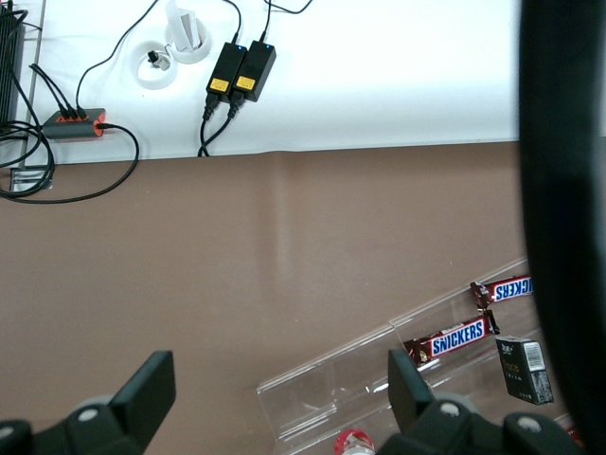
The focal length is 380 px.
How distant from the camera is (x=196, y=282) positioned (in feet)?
1.923

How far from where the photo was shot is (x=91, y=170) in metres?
0.654

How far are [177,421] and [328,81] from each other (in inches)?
23.41

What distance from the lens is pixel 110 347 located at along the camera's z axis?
1.857ft

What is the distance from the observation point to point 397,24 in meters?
0.698

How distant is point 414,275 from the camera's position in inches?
23.26

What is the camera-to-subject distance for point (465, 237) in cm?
60.6

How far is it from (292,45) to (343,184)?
0.910 ft

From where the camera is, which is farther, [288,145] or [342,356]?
[288,145]

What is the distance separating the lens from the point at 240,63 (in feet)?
2.099

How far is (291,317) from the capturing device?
57.3cm

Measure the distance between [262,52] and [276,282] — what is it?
0.393 metres

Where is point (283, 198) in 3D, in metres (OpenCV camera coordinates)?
(-0.042, -0.044, 0.631)

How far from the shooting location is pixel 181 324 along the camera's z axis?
57.1 centimetres

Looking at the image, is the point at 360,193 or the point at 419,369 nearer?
the point at 419,369

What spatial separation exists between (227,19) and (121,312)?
54.0 cm

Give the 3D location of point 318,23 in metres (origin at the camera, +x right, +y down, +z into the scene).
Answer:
(0.018, -0.373, 0.699)

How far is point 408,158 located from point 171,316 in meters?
0.471

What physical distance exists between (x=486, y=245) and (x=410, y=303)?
0.511 feet

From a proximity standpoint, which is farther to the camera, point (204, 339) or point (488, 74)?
point (488, 74)

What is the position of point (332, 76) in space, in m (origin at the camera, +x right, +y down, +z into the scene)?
(0.043, -0.263, 0.668)
